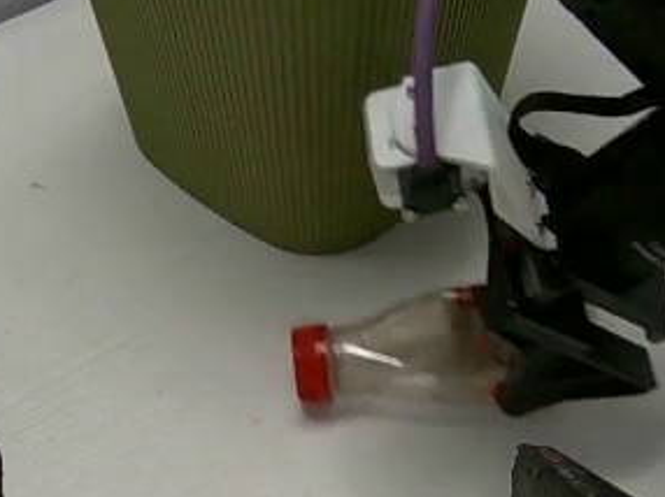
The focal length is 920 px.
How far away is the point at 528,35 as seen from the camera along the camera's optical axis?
66.7 cm

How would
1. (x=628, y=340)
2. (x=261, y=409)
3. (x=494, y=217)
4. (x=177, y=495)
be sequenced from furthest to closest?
1. (x=261, y=409)
2. (x=177, y=495)
3. (x=628, y=340)
4. (x=494, y=217)

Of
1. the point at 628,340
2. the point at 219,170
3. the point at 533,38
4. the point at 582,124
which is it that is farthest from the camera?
the point at 533,38

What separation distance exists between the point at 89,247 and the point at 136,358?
0.09 m

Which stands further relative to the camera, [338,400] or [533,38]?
[533,38]

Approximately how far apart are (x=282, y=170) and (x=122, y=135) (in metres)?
0.16

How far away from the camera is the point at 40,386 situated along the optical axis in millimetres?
473

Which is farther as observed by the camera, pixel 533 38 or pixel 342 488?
pixel 533 38

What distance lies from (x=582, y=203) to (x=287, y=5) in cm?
15.1

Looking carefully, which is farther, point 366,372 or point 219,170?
point 219,170

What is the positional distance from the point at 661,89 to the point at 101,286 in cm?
31.6

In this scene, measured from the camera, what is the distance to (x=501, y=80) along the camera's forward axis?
0.57 meters

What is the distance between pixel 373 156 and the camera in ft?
1.13

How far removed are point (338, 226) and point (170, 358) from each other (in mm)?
118

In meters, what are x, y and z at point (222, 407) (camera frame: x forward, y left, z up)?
(0.467, 0.057, -0.083)

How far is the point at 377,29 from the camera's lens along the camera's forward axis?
1.375 feet

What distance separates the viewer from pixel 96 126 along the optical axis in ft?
1.99

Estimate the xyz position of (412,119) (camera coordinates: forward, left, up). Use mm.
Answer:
(345, -29, 46)

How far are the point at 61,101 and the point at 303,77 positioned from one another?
25.5cm

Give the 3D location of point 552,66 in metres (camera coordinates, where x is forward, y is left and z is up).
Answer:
(0.646, -0.148, 0.122)

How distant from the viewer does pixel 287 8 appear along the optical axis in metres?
0.41

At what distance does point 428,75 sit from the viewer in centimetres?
33.3

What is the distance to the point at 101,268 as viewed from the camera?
1.732 feet
